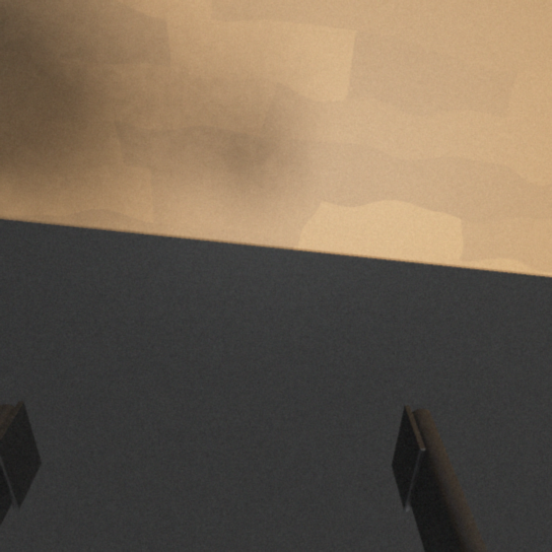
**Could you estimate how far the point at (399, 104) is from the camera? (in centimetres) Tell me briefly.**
The z-distance from the camera to the point at (399, 104) is 21.6 centimetres.

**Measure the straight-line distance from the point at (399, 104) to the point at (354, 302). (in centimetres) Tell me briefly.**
The estimated distance from the point at (354, 302) to the point at (399, 104) is 82.1 centimetres.

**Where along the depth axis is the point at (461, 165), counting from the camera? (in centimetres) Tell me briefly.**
The distance between the lens and the point at (461, 165) is 23.1 centimetres.

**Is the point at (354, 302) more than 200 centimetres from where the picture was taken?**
No.

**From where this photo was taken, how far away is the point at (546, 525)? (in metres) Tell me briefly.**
Along the camera's viewing axis, the point at (546, 525) is 1.444 metres out.

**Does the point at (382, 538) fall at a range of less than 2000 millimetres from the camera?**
Yes.

